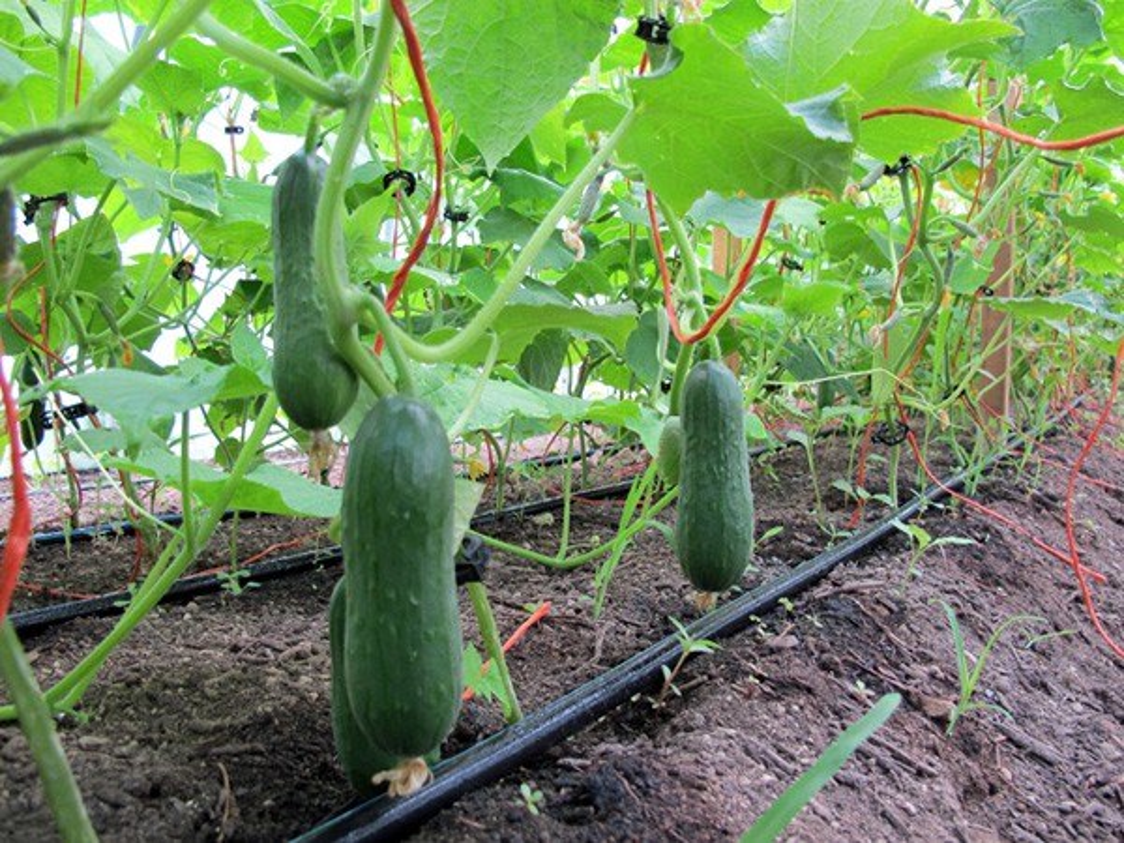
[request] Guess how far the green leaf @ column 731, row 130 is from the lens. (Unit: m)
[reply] 0.470 m.
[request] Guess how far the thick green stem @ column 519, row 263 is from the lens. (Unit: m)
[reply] 0.419 m.
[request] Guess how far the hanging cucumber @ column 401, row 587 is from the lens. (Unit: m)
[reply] 0.371 m.
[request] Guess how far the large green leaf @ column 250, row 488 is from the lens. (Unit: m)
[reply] 0.548 m.
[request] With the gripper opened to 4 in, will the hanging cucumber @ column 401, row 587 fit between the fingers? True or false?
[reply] True.
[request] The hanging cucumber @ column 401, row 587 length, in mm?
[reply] 143 mm.
